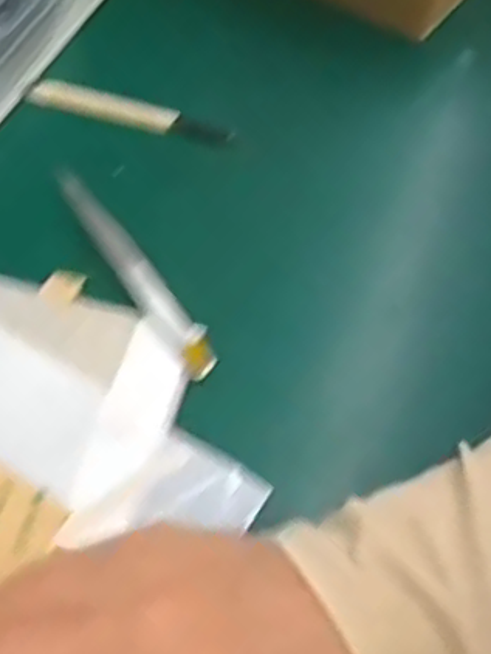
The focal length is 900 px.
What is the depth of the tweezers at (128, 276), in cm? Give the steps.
Edges: (60, 170), (210, 372)
True size across the line of sight ≈ 10.9 cm
Size in the image = √((210 - 60)² + (372 - 170)²) = 252 px
Depth = focal length × true size / size in the image = 900 × 10.9 / 252 = 38.9 cm
